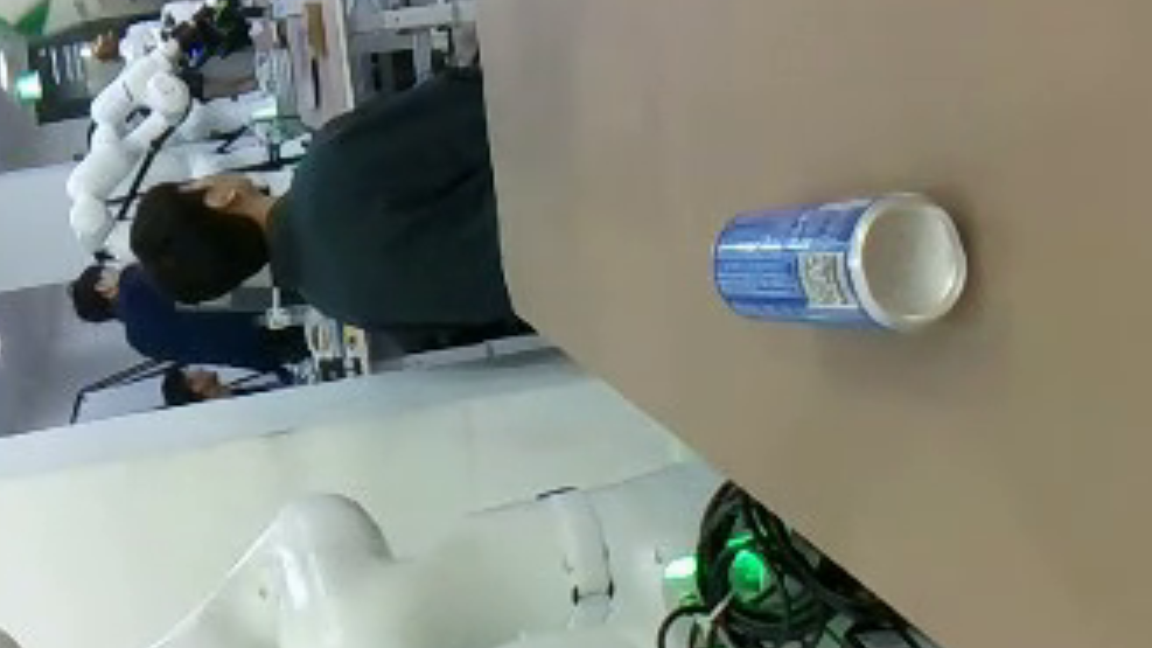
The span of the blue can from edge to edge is 49mm.
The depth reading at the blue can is 452mm.
